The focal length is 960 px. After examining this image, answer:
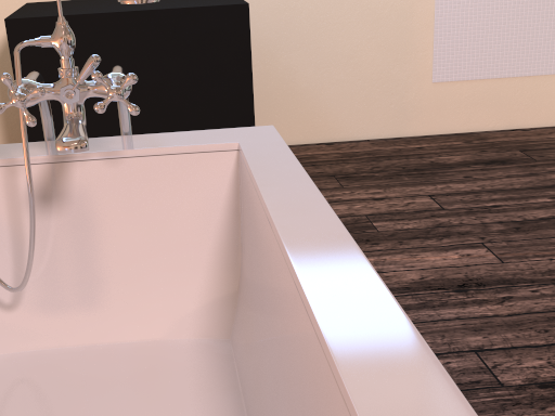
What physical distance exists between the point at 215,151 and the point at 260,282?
0.39 m

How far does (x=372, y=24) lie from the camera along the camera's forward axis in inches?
189

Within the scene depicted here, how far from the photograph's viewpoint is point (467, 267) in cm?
308

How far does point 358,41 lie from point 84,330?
322 cm

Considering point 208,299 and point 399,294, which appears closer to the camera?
point 208,299

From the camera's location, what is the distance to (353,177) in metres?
4.24

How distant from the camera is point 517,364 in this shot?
2391 millimetres

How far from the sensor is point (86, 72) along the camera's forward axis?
162cm

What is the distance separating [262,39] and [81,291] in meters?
3.05

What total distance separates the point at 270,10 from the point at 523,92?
1343 millimetres

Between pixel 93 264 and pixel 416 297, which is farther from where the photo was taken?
pixel 416 297

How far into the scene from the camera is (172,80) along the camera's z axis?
362 cm

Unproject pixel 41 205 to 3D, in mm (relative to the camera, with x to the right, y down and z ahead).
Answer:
(-455, -6, 1846)

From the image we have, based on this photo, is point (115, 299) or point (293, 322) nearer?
point (293, 322)

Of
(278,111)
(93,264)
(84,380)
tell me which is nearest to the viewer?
(84,380)

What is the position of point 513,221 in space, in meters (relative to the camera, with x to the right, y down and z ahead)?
(0.85, 0.05, 3.53)

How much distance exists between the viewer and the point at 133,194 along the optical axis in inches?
73.5

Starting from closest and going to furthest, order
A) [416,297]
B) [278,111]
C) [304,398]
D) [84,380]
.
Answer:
[304,398] < [84,380] < [416,297] < [278,111]

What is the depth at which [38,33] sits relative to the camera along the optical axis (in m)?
3.51

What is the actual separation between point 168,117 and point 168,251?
1.84 m

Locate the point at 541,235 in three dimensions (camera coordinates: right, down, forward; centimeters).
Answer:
(90, 10, 336)

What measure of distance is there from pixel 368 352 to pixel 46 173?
1079 mm

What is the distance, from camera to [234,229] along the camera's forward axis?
1895 mm
